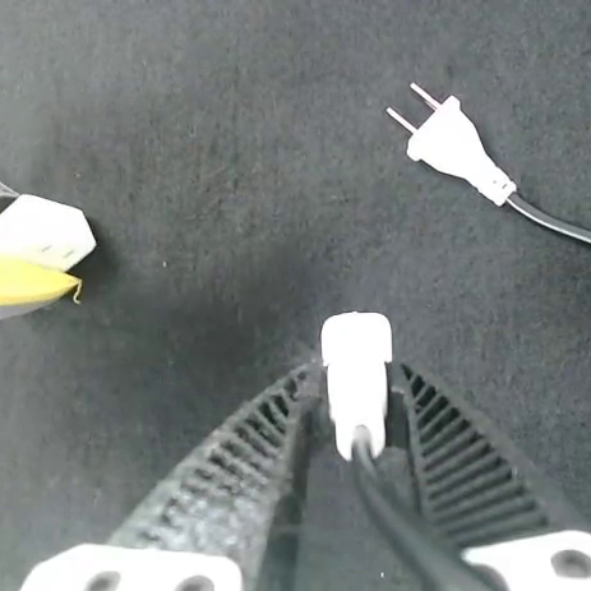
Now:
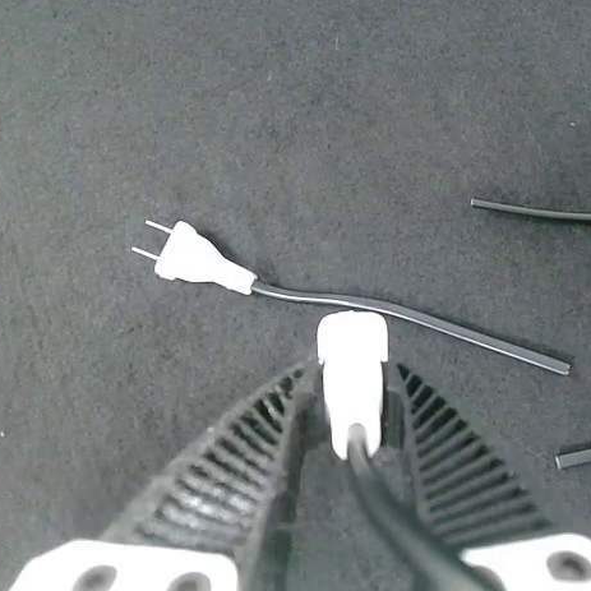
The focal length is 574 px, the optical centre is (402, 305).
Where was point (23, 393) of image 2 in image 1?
[200, 229]
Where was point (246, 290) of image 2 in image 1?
[499, 200]
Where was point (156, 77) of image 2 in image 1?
out of view
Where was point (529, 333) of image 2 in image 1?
out of view
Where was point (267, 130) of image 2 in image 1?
[582, 25]
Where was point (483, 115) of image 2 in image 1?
out of view
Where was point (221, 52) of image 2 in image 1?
out of view
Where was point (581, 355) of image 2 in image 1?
out of view
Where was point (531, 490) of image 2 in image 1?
on the gripper
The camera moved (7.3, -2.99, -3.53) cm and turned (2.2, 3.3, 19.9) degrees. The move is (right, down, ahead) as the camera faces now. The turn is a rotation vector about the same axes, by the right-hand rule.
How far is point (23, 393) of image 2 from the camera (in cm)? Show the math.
Match in image 1: (200, 229)
Lens distortion: small
Without the rotation = (200, 229) rotated by (-2.2, -3.3, -19.9) degrees = (153, 330)
Disparity in x = 153 − 23 = 130 px
Pixels from centre = 153 − 402 = -249 px
Depth = (focal length × move right − pixels from centre × move ahead) ÷ disparity = (574 × 7.3 − (-249) × (-3.53)) ÷ 130 = (4190.2 − 878.97) ÷ 130 = 3311.23 ÷ 130 = 25.5 cm
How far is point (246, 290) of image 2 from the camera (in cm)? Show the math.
Match in image 1: (499, 200)
Lens distortion: small
Without the rotation = (499, 200) rotated by (-2.2, -3.3, -19.9) degrees = (428, 202)
Disparity in x = 428 − 246 = 182 px
Pixels from centre = 428 − 402 = 26 px
Depth = (focal length × move right − pixels from centre × move ahead) ÷ disparity = (574 × 7.3 − 26 × (-3.53)) ÷ 182 = (4190.2 − (-91.78)) ÷ 182 = 4281.98 ÷ 182 = 23.5 cm
